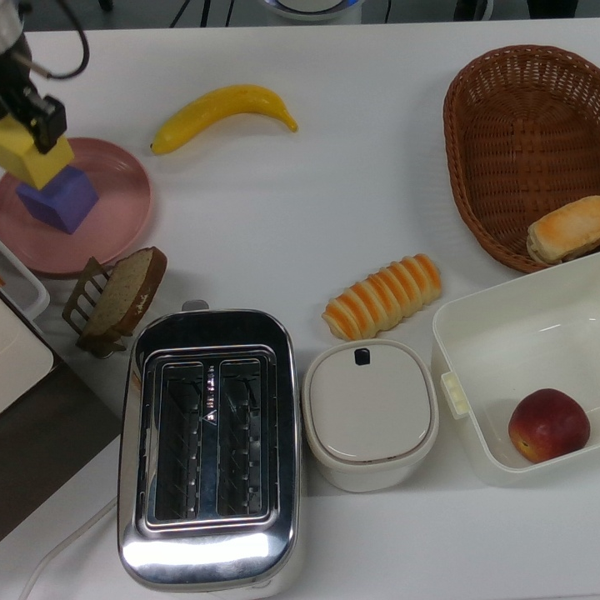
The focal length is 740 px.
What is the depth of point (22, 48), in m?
0.70
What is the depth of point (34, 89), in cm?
74.0
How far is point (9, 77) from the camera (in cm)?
70.3
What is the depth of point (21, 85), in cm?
72.4
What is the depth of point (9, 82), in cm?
70.8
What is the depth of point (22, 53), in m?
0.70
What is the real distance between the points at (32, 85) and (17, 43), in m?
0.06
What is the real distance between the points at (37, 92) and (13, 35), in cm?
8.3
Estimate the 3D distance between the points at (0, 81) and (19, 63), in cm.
2.4
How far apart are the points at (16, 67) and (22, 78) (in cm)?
1.9
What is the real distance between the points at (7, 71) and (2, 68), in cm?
0.8
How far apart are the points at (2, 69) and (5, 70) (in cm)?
0.4
